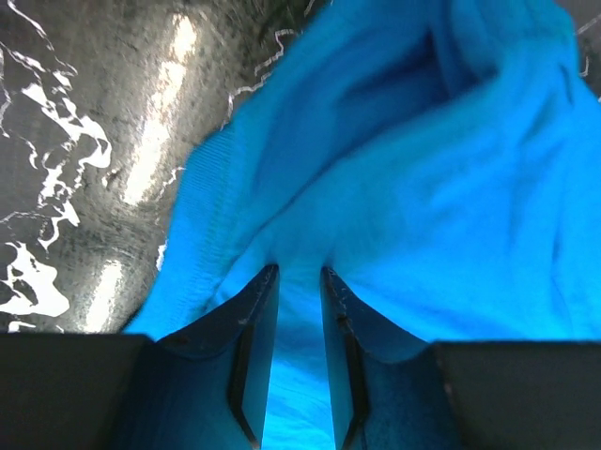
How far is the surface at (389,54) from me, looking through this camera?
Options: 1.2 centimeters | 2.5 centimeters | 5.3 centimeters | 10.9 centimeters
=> 10.9 centimeters
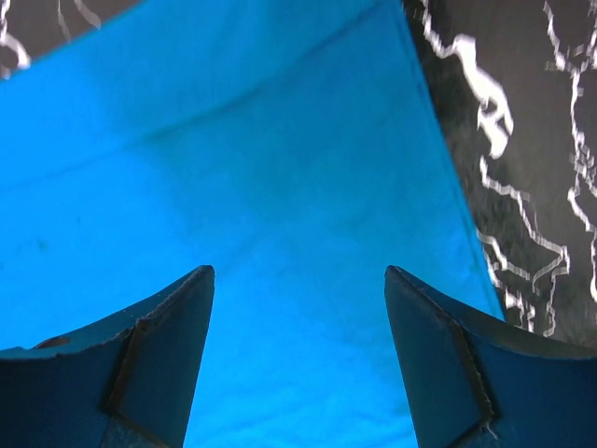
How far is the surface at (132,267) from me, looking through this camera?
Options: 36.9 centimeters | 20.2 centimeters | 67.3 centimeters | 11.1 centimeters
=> 20.2 centimeters
